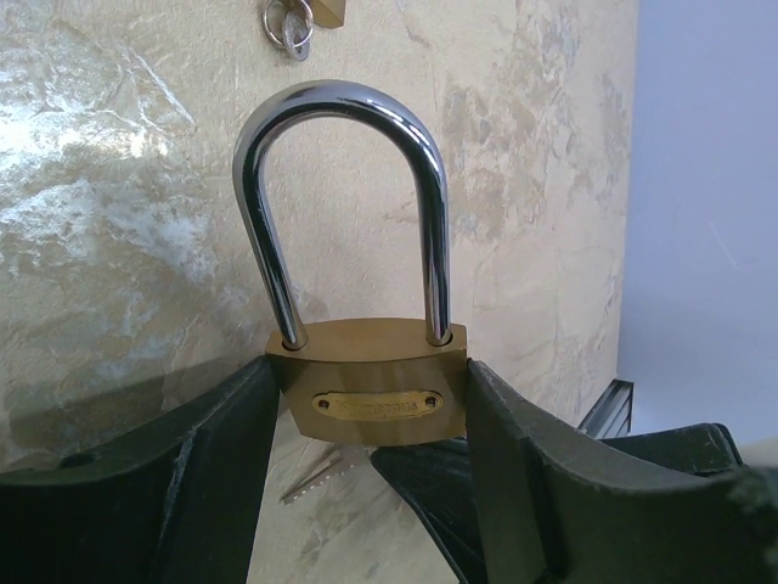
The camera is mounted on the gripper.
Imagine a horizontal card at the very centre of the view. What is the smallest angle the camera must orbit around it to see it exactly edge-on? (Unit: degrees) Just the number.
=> 38
